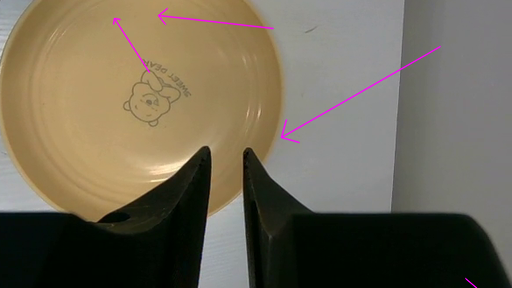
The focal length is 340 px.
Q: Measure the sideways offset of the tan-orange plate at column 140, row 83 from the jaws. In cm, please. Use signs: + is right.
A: -6.9
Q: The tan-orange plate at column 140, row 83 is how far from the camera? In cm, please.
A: 25.8
